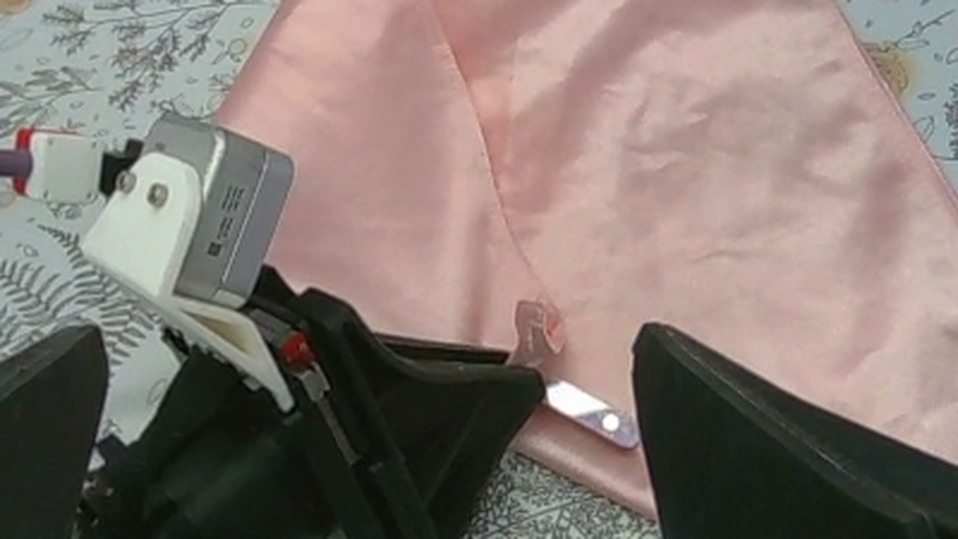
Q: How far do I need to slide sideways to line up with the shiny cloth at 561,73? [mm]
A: 83 mm right
